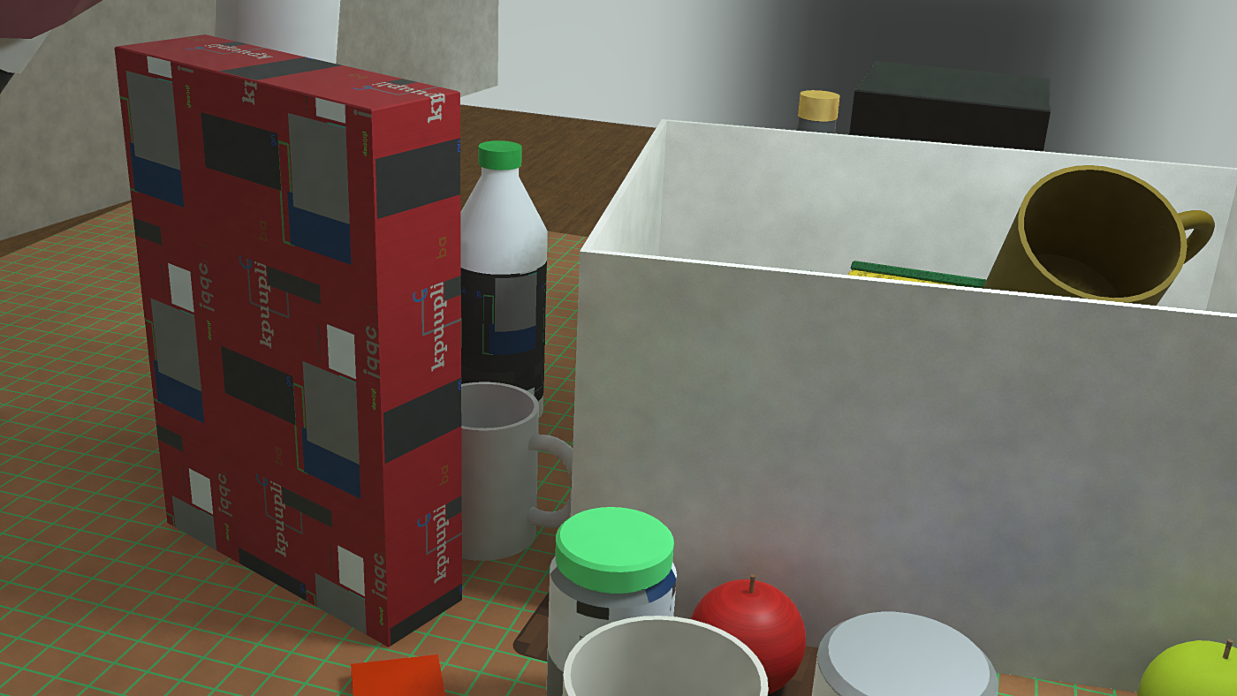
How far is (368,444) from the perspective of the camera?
2.142ft

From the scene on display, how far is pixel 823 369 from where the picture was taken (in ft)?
2.127

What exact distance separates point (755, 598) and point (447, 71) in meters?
5.273

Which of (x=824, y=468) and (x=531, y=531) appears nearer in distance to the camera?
(x=824, y=468)

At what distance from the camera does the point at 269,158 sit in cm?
63.2

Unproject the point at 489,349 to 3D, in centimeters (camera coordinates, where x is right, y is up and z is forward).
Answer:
(-9.2, -0.1, 91.3)

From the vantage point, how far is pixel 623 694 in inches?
23.41

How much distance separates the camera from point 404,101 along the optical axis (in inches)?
23.46

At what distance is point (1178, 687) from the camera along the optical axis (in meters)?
0.614

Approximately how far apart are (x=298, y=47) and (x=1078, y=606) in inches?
21.62

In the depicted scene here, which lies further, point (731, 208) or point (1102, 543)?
point (731, 208)

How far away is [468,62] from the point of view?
19.079ft

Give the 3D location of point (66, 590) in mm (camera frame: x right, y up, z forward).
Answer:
(-317, -139, 732)

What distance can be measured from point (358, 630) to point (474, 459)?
11.7cm

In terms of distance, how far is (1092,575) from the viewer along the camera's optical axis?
66.8cm

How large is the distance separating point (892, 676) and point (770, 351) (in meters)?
0.189

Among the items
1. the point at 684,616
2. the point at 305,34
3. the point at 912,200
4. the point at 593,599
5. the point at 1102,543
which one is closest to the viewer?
the point at 593,599

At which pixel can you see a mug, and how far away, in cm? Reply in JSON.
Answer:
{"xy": [1097, 238], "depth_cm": 73.0}
